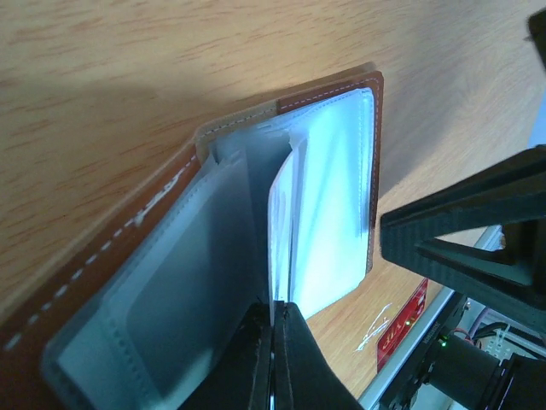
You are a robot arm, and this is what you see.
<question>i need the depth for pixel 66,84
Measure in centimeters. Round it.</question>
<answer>7 centimeters</answer>
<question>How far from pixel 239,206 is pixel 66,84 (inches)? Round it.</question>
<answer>2 inches</answer>
